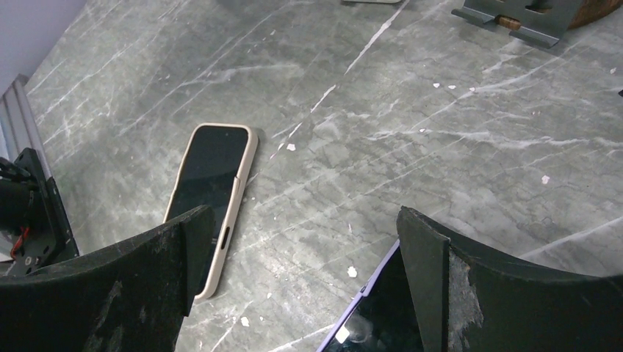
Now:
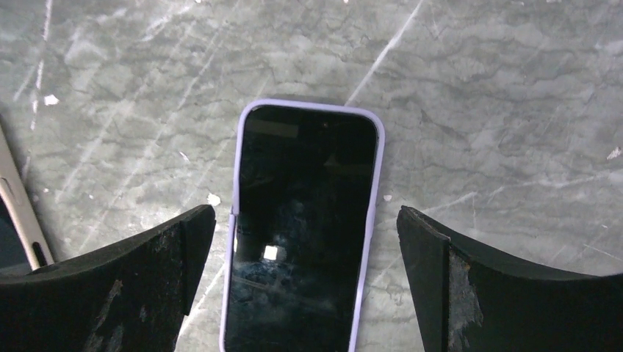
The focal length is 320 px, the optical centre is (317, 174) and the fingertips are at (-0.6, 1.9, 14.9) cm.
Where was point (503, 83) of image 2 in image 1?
out of view
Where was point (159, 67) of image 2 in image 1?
[369, 161]
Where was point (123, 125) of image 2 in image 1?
[323, 185]
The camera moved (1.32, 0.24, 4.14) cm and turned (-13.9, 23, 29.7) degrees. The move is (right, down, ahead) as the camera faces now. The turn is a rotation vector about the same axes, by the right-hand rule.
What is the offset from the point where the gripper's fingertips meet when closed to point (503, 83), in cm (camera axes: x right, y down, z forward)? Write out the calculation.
Match in image 1: out of view, so can't triangulate
Depth ≈ 16.4 cm
Right of the camera ≈ 9.7 cm
Down from the camera ≈ -4.7 cm
From the fingertips = (right, down, depth) - fingertips = (9.7, -4.7, 16.4) - (-0.6, 1.9, 14.9) = (10.3, -6.6, 1.5) cm
Is that point where the fingertips would close? no
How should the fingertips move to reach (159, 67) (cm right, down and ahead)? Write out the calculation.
Match in image 1: (369, 161)
Lens distortion: small
With the camera's turn undone = (369, 161) rotated by (13.9, -23, -29.7) degrees = (208, 91)
Shift in x = 208 - 159 = 49 px
Pixels from centre = 208 - 317 = -109 px
Depth = (focal length · move right - pixels from centre · move ahead) / shift = (320 · 1.32 - (-109) · 4.14) / 49 = (422.4 - (-451.26)) / 49 = 873.66 / 49 = 17.8 cm
Right of the camera = (x - centre x) · depth / focal length = (159 - 317) · 17.8 / 320 = -8.8 cm
Down from the camera = (y - centre y) · depth / focal length = (67 - 174) · 17.8 / 320 = -6.0 cm
From the fingertips = (right, down, depth) - fingertips = (-8.8, -6.0, 17.8) - (-0.6, 1.9, 14.9) = (-8.2, -7.9, 2.9) cm
Is that point where the fingertips would close? no
